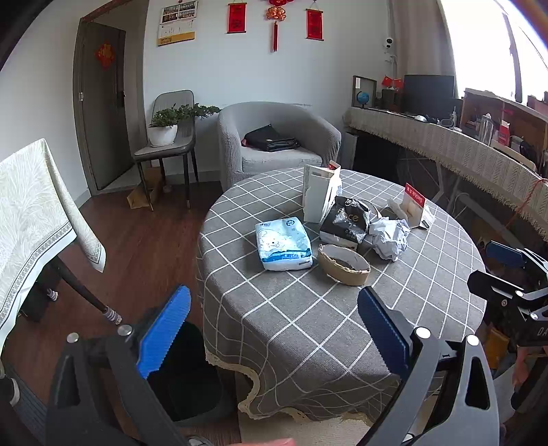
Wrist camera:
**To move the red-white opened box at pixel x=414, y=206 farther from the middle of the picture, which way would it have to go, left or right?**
right

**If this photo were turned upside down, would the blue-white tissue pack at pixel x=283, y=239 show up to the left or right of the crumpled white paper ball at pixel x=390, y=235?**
right

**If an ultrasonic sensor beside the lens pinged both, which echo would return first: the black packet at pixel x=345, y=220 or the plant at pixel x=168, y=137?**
the black packet

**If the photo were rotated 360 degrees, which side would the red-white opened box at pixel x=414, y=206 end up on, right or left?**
right

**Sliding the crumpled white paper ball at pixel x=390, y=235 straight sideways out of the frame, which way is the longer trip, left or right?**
left

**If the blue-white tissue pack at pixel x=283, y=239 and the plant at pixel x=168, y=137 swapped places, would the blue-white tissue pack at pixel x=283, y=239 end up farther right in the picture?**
no

